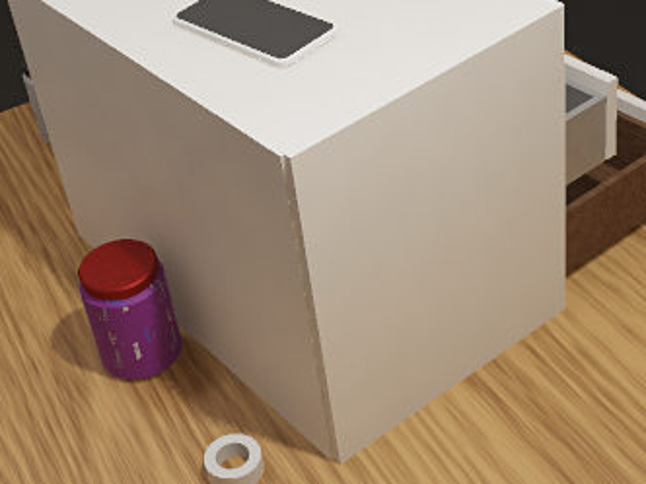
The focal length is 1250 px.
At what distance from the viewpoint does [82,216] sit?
142.8 centimetres

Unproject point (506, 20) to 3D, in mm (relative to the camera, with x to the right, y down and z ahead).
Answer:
(153, -186, 1058)

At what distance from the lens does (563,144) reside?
1155mm

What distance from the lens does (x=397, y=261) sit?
1079 mm

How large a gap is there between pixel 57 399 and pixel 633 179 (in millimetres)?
629

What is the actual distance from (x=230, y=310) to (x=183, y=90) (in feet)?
0.807

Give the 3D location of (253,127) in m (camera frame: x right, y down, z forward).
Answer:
(-0.054, -0.090, 0.979)

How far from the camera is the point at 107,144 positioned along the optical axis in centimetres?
124.1

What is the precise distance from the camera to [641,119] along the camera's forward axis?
1.361 m

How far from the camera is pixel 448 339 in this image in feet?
3.870

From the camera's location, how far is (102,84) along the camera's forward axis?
1173 millimetres

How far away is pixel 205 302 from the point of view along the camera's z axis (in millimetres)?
1233

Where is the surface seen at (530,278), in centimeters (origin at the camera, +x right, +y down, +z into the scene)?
(19.8, 3.5, 122.1)

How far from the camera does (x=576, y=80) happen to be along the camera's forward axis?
48.53 inches

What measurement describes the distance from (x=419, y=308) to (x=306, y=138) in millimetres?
241
